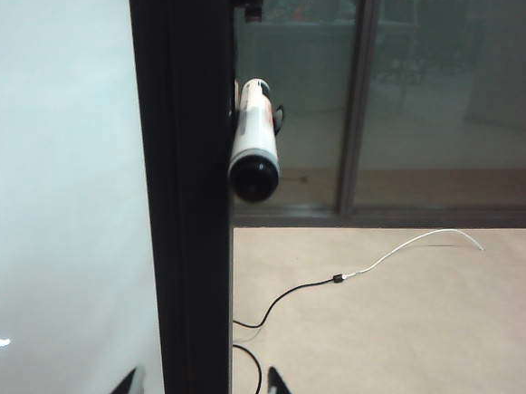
[INFO] the marker pen at pixel (251, 141) approach depth from fingertips: 60 mm
[INFO] Image-frame vertical shift to point the fingers at the marker pen at pixel (251, 141): up
[INFO] sideways alignment to the marker pen at pixel (251, 141): right 10 mm
